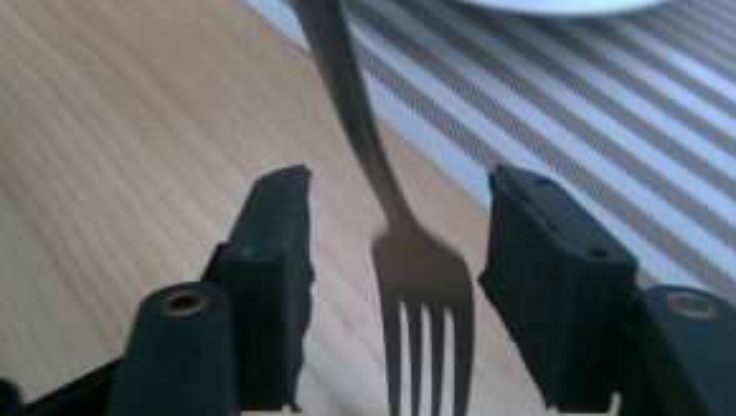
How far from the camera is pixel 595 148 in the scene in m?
0.24

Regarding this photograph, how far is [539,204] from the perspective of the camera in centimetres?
8.9

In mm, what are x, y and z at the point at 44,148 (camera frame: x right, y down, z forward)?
(-133, -24, 221)

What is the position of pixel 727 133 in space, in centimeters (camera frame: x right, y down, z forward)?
(16.1, -3.4, 25.0)

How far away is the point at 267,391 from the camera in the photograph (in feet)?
0.26

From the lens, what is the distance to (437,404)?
170 mm

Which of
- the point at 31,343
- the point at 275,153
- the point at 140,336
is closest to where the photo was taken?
the point at 140,336

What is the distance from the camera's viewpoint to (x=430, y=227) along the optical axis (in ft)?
0.70

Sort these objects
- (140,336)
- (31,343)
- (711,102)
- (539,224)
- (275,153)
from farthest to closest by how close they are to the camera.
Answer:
(711,102) → (275,153) → (31,343) → (539,224) → (140,336)

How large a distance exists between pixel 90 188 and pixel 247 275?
166 millimetres

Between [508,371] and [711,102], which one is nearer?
[508,371]

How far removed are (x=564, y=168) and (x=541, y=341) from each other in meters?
0.16

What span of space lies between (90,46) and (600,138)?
239mm

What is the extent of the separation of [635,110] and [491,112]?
0.07 m

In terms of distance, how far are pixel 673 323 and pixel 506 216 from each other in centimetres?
3.4

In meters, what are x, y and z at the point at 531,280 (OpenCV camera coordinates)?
(0.025, 0.011, 0.087)

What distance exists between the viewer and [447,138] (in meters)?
0.24

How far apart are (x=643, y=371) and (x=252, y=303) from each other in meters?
0.05

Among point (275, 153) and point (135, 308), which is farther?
point (275, 153)

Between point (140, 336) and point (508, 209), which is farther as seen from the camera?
point (508, 209)

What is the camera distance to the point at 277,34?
0.876 ft

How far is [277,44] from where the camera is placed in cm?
26.2

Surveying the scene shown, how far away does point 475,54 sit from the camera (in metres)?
0.27
